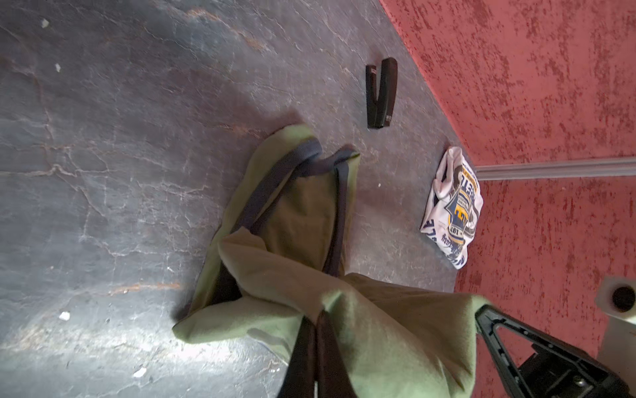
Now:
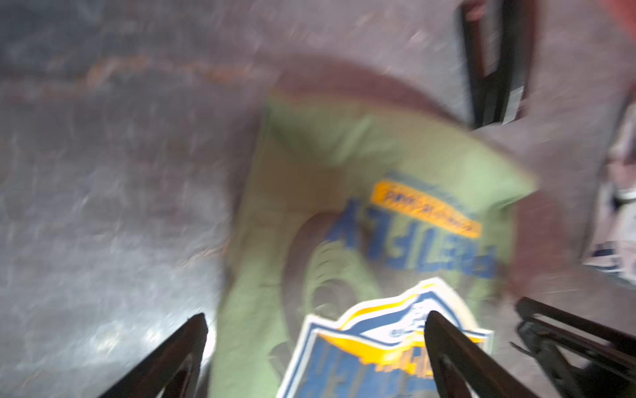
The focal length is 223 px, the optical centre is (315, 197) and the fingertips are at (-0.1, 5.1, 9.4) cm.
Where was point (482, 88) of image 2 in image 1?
[373, 106]
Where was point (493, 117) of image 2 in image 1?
[376, 120]
